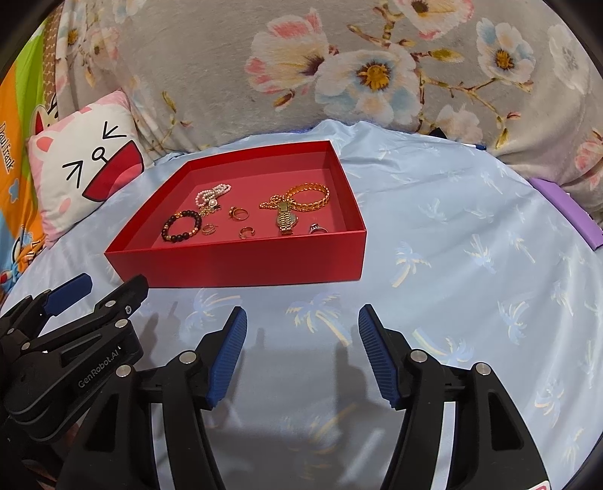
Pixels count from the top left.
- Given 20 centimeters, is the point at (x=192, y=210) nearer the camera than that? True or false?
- False
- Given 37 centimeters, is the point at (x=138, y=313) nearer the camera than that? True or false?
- True
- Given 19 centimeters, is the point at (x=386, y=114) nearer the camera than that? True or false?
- False
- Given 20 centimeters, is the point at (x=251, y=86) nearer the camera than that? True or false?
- False
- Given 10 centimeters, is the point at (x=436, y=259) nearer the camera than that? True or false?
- False
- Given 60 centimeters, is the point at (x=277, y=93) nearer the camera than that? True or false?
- True
